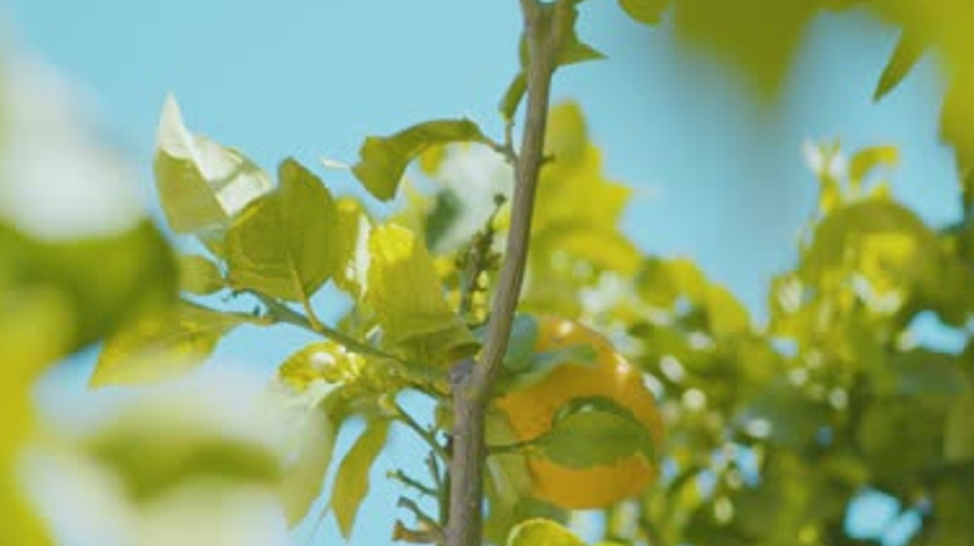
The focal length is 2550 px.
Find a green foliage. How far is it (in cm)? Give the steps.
Position in the image: (405, 150)
Edges: (359, 176), (472, 122)
Size in pixels = √((472 - 359)² + (176 - 122)²) = 125 px
Actual size ≈ 4.9 cm
Distance = focal length × actual size / size in pixels = 2550 × 4.9 / 125 = 100.0 cm
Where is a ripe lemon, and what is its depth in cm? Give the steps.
Position in the image: (565, 390)
Edges: (565, 320), (596, 506)
Size in pixels = √((596 - 565)² + (506 - 320)²) = 189 px
Actual size ≈ 7.6 cm
Distance = focal length × actual size / size in pixels = 2550 × 7.6 / 189 = 102.5 cm
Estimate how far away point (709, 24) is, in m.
0.48
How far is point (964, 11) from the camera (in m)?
0.46
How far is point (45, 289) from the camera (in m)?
0.49
